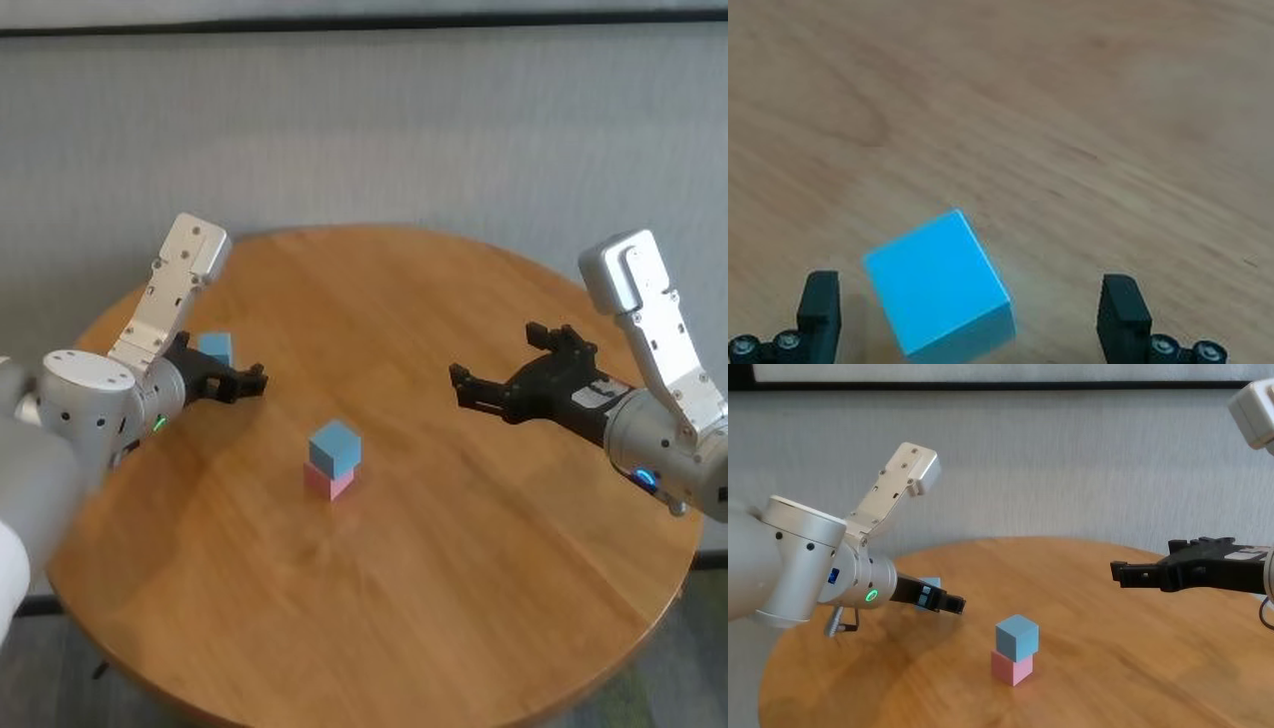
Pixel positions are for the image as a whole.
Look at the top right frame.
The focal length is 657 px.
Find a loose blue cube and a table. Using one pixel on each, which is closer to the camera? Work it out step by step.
Loose blue cube: at (937, 292), depth ≈ 16.7 cm
Table: at (1203, 19), depth ≈ 23.9 cm
Compare the depths: 16.7 < 23.9
Answer: loose blue cube
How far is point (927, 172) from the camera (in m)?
0.22
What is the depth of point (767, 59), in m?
0.27
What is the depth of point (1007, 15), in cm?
25.5
